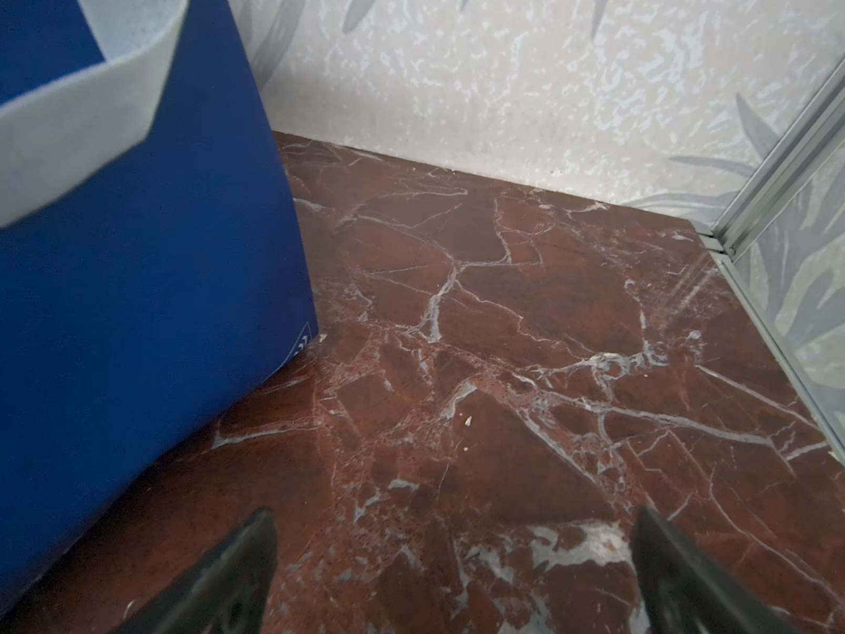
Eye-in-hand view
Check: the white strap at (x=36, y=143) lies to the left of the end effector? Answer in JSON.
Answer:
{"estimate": true}
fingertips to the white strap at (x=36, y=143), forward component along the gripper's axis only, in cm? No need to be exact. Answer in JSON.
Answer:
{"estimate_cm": 2}
